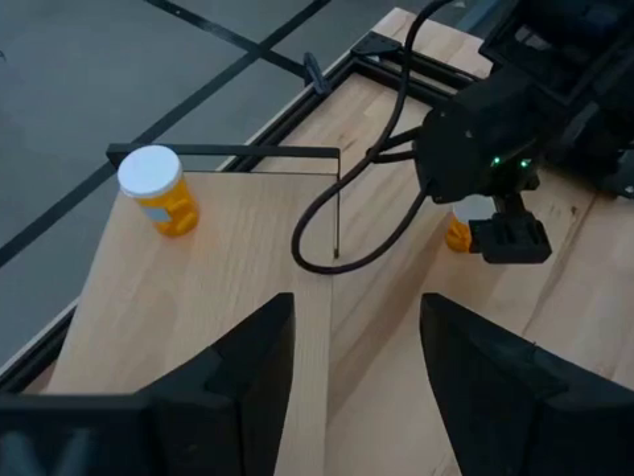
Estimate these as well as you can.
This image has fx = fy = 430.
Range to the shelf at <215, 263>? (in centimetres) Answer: 34.4cm
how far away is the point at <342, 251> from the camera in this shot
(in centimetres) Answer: 51.3cm
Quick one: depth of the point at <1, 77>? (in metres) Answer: 2.051m
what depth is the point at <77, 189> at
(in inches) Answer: 65.8in
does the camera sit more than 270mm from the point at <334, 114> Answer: yes
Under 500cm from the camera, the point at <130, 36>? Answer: yes
